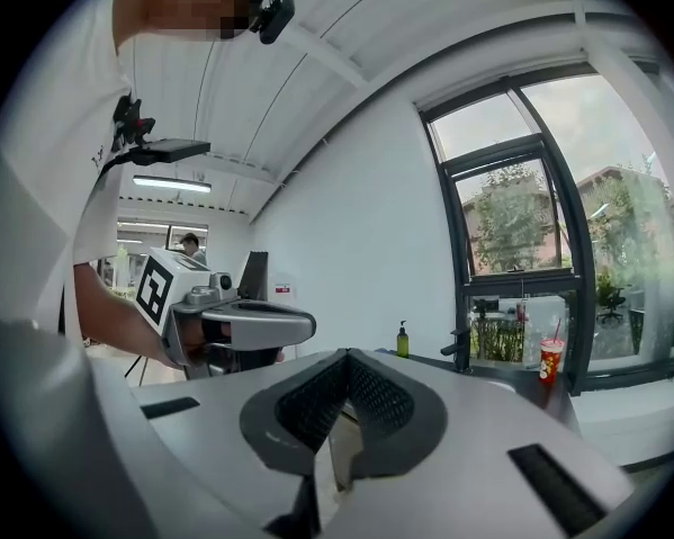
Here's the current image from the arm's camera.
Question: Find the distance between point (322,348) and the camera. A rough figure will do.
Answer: 5 ft.

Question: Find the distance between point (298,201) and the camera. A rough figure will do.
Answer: 7 ft.

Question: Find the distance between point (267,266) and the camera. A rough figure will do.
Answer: 9 ft.

